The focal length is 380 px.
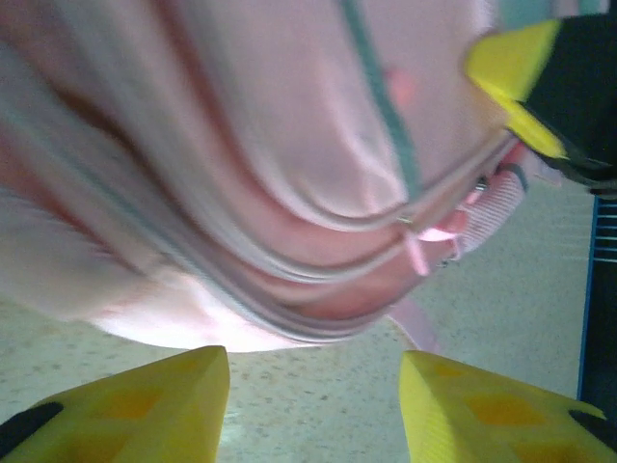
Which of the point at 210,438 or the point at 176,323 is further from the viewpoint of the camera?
the point at 176,323

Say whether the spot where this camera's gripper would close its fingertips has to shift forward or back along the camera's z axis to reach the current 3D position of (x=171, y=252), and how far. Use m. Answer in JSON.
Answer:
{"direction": "forward", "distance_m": 0.023}

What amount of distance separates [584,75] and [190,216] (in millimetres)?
166

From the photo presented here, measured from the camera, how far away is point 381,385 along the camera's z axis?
0.290m

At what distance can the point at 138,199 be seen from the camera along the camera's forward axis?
109 mm

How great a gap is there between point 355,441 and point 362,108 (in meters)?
0.245

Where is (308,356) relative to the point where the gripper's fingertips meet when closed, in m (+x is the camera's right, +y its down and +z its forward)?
(-0.001, 0.047, 0.151)

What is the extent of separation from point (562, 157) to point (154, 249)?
18.3 cm

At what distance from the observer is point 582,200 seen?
0.567 meters

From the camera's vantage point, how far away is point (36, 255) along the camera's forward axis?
0.108m

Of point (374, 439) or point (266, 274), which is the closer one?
point (266, 274)

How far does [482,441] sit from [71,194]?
11.4cm

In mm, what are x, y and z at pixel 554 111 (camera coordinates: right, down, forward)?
(105, -51, 158)

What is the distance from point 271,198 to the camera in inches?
4.95

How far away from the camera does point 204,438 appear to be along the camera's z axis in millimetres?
77

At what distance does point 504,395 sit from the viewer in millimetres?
69

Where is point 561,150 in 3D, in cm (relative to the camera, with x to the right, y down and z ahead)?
(11.6, -3.7, 17.0)

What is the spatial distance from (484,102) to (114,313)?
0.189m

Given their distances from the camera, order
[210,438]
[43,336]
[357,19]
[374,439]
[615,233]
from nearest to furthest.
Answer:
[210,438] < [357,19] < [43,336] < [374,439] < [615,233]

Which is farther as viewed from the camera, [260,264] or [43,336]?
[43,336]

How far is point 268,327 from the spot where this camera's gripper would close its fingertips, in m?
0.051

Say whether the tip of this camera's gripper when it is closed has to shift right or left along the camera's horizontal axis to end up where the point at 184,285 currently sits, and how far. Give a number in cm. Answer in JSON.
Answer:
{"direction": "left", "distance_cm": 4.2}

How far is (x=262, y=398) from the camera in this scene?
0.733ft

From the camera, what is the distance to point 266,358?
22.4 centimetres

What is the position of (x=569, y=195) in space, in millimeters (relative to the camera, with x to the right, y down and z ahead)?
(370, -51, 527)

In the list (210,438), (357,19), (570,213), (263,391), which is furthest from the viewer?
(570,213)

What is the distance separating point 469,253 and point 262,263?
11.42 inches
